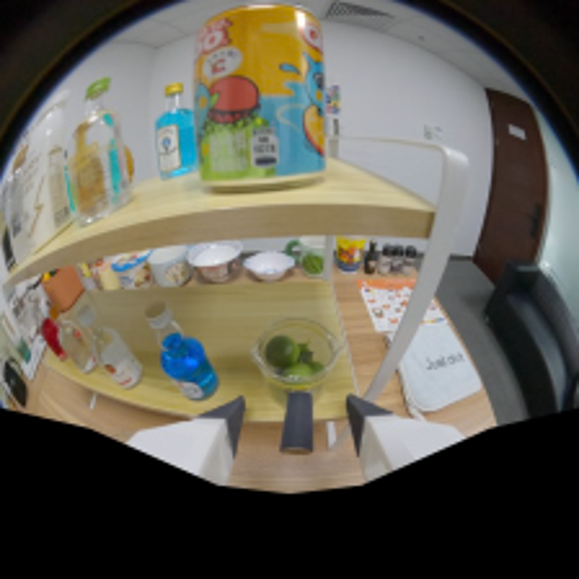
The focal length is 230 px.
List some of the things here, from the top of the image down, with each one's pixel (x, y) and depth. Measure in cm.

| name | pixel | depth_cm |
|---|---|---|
| clear glass bottle | [174, 130] | 12.9 |
| yellow container | [350, 249] | 55.2 |
| glass pot with handle | [308, 252] | 55.4 |
| white bowl | [218, 262] | 57.0 |
| small dark spice bottle | [370, 262] | 58.8 |
| white bowl | [270, 264] | 62.3 |
| clear glass bottle | [383, 264] | 59.1 |
| clear glass bottle | [107, 347] | 14.8 |
| clear glass bottle | [184, 360] | 14.9 |
| white cloth bag | [435, 370] | 33.3 |

